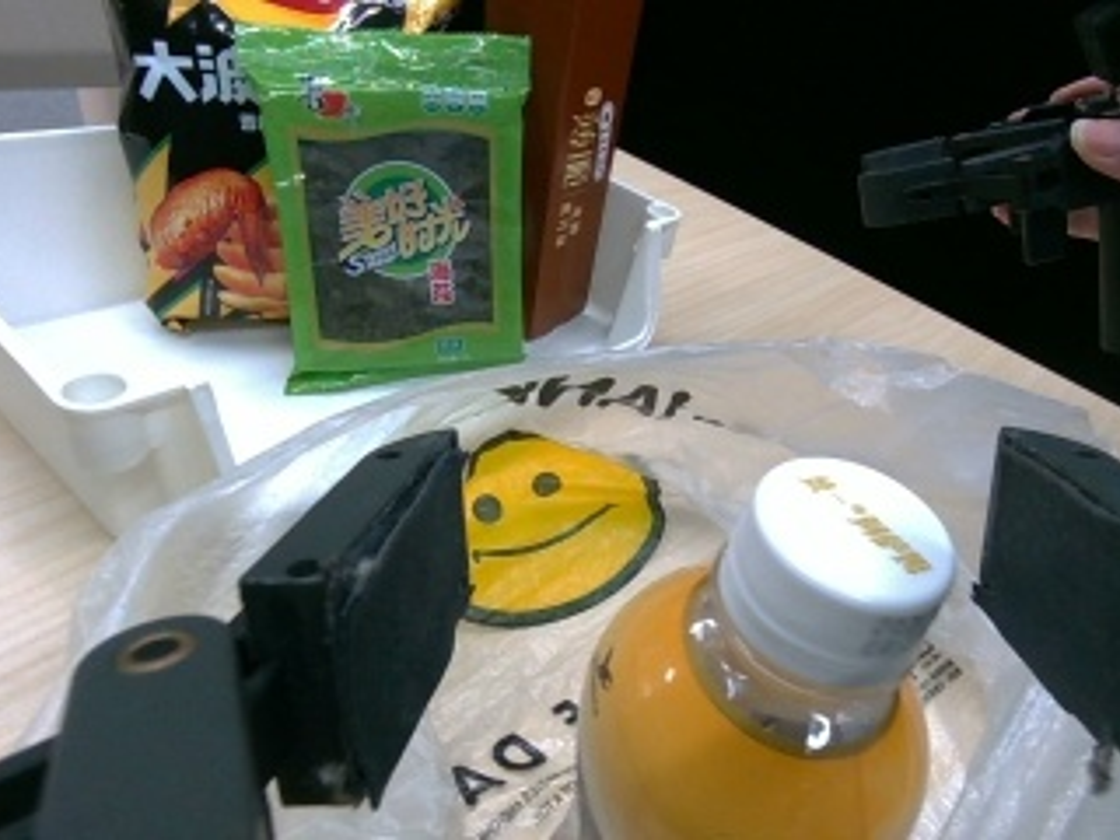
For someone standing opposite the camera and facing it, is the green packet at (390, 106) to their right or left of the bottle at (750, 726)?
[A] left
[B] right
[B]
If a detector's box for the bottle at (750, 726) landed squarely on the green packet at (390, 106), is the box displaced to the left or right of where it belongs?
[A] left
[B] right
[A]
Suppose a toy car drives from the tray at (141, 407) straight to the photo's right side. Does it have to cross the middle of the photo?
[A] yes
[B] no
[A]
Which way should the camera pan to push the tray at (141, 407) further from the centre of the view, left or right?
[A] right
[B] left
[A]
